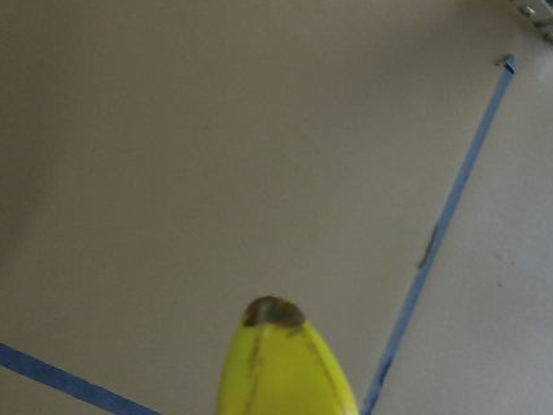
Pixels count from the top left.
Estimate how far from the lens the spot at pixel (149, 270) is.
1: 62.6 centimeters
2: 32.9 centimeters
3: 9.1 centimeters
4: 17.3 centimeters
2: 32.9 centimeters
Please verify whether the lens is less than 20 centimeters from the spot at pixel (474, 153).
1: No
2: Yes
1: No
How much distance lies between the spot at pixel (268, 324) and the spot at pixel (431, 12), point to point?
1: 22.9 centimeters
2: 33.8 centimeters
2: 33.8 centimeters
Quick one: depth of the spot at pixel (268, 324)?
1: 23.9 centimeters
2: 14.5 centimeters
2: 14.5 centimeters
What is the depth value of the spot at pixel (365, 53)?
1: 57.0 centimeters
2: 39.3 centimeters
2: 39.3 centimeters
